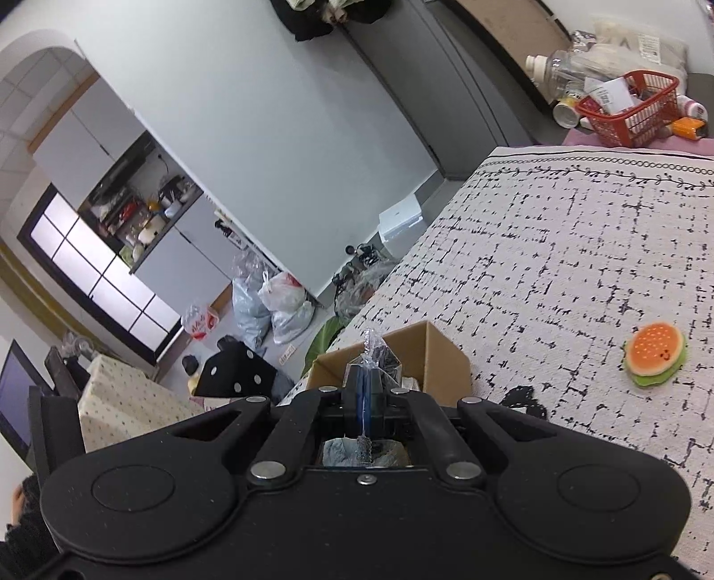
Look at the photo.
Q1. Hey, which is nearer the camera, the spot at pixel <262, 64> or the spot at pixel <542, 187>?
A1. spot at pixel <542, 187>

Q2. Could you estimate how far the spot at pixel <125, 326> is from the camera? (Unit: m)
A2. 2.37

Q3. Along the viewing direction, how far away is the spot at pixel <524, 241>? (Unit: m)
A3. 0.39

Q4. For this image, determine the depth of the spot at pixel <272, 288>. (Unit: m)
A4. 1.36

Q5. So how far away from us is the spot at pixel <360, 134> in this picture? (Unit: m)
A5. 1.33

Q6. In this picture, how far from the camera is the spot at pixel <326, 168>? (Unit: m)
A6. 1.31

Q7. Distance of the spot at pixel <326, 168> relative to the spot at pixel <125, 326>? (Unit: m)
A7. 2.37

